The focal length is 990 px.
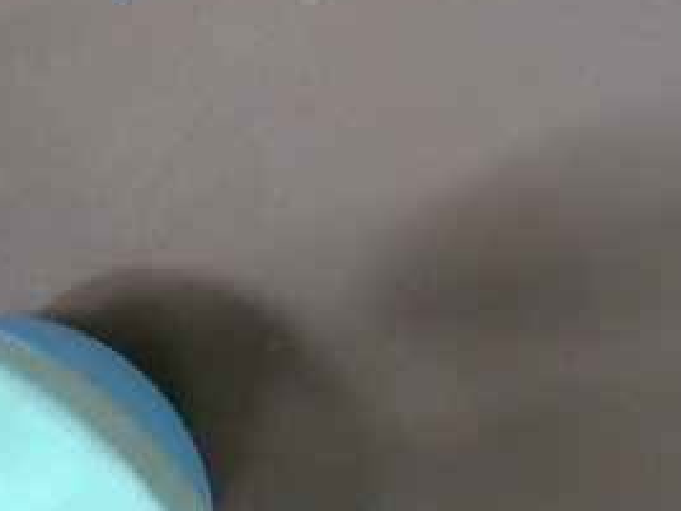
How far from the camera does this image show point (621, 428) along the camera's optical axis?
0.830ft

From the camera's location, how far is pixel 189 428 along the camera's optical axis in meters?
0.299

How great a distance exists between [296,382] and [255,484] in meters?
0.037

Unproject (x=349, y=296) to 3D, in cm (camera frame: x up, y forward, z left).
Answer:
(-1.2, 27.4, -0.2)

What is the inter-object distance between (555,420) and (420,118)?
8.7cm

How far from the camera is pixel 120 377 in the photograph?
0.904 ft

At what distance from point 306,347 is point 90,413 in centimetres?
14.5

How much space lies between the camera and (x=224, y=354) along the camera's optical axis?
0.291 meters

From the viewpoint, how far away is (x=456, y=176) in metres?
0.257

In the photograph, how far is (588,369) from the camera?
0.254 metres

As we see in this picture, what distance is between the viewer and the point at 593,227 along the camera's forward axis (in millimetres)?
248

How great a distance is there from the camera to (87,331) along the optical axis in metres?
0.302

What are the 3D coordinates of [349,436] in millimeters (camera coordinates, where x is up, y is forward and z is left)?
(-52, 282, -2)

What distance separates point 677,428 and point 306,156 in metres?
0.120

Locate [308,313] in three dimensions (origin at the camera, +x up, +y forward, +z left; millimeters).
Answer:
(-17, 279, 9)

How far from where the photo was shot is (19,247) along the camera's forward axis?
0.307 m

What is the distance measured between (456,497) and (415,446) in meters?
0.018

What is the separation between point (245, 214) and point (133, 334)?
0.178 ft
